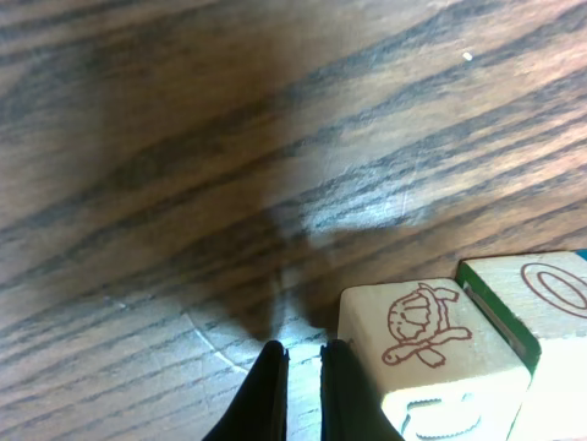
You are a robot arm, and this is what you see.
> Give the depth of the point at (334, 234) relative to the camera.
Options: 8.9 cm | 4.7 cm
8.9 cm
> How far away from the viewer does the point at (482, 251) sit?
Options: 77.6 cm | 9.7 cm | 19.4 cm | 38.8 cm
9.7 cm
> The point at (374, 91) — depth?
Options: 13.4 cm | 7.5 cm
7.5 cm
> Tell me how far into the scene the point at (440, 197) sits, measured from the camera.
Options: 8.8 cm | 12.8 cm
8.8 cm
